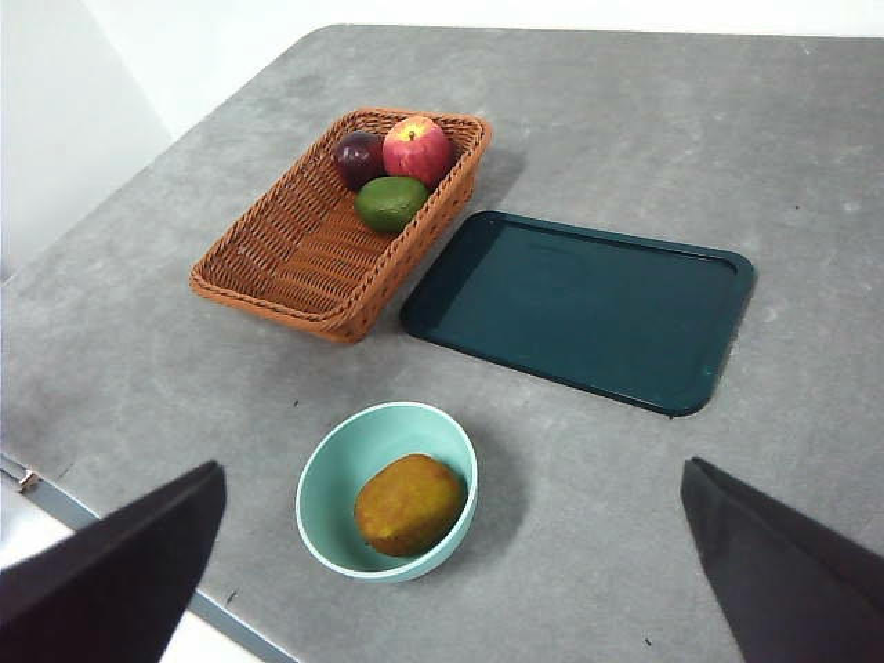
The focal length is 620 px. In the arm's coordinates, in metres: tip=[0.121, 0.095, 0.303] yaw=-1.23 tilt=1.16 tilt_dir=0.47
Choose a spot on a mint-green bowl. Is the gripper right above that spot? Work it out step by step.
Mint-green bowl: at (326, 517)
Going straight down, the gripper lands: below the image
Error right in the image ≈ -0.154 m
Error up in the image ≈ 0.133 m
Image right, in the arm's axes = (cos(yaw), sin(yaw)) = (cos(-1.23), sin(-1.23)) = (0.334, -0.942)
Image up, in the arm's axes = (-sin(yaw), cos(yaw)) = (0.942, 0.334)
Move = error right * image right + error up * image up = -0.154 * (0.334, -0.942) + 0.133 * (0.942, 0.334) = (0.074, 0.189) m
Goal = tip + move = (0.121, 0.095) + (0.074, 0.189) = (0.195, 0.284) m
Length of the move = sqrt(0.074^2 + 0.189^2) = 0.203 m
Lined up (within 0.02 m)? 0.203 >= 0.02, so no
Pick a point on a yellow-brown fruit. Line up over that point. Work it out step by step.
Yellow-brown fruit: at (410, 506)
Going straight down, the gripper lands: below the image
Error right in the image ≈ -0.095 m
Error up in the image ≈ 0.132 m
Image right, in the arm's axes = (cos(yaw), sin(yaw)) = (cos(-1.23), sin(-1.23)) = (0.334, -0.942)
Image up, in the arm's axes = (-sin(yaw), cos(yaw)) = (0.942, 0.334)
Move = error right * image right + error up * image up = -0.095 * (0.334, -0.942) + 0.132 * (0.942, 0.334) = (0.093, 0.134) m
Goal = tip + move = (0.121, 0.095) + (0.093, 0.134) = (0.214, 0.229) m
Length of the move = sqrt(0.093^2 + 0.134^2) = 0.163 m
Lined up before moving (within 0.02 m)? 0.163 >= 0.02, so no
